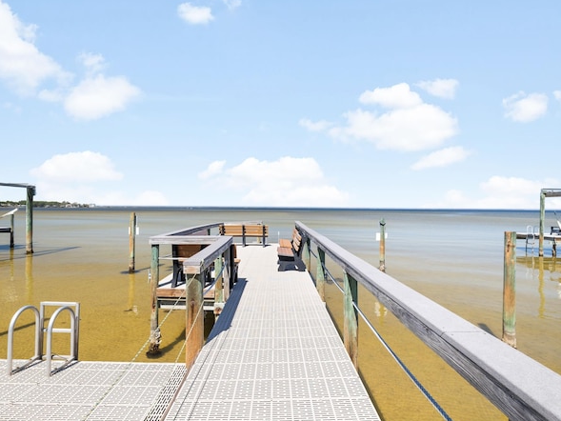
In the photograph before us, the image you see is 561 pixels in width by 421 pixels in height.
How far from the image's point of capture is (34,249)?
20.1 metres

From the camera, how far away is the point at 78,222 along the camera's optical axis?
47.7 m

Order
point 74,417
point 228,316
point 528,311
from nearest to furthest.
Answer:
point 74,417, point 228,316, point 528,311

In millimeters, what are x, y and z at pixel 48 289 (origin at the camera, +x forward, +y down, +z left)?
(10920, 2458, 7248)

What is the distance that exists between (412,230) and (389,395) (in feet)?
126

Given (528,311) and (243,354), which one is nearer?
(243,354)

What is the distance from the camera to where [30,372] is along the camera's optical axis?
13.3 ft

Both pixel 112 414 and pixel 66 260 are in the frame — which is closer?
pixel 112 414

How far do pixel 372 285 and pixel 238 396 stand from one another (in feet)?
5.40

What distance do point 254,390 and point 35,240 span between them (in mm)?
27693

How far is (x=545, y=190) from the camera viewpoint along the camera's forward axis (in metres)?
22.0

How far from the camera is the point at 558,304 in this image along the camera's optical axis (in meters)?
10.5

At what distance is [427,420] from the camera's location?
15.2 ft

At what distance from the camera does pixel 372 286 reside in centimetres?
286

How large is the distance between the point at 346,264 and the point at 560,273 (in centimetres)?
1691

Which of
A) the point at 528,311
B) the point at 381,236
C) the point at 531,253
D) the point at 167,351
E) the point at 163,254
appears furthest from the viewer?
the point at 531,253

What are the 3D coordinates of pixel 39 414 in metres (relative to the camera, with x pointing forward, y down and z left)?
(3.23, 1.88, 2.21)

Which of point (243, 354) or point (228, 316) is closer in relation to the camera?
point (243, 354)

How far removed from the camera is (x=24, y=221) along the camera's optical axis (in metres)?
44.9

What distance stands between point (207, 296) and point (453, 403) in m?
4.07

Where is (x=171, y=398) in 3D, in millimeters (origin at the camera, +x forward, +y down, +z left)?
(3323, 1764, 1018)

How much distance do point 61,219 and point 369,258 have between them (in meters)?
52.8

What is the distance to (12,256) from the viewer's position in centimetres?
1706
